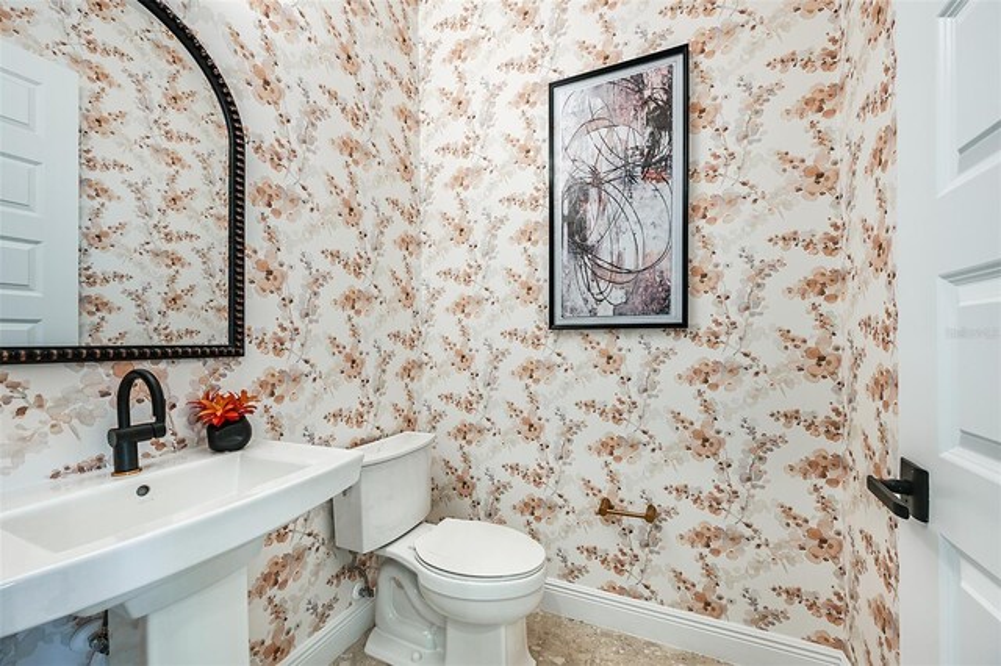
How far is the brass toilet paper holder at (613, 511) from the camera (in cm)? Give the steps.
Opposite edges: (598, 506), (658, 514)
Actual size ≈ 22.2 cm
Size in pixels = sqrt((658 - 598)^2 + (514 - 506)^2) = 61 px
Focal length ≈ 430 px
Depth = focal length * actual size / size in pixels = 430 * 22.2 / 61 = 156.5 cm
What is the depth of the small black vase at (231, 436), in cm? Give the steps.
Opposite edges: (207, 441), (252, 430)
Actual size ≈ 12.2 cm
Size in pixels = sqrt((252 - 207)^2 + (441 - 430)^2) = 46 px
Depth = focal length * actual size / size in pixels = 430 * 12.2 / 46 = 114.0 cm
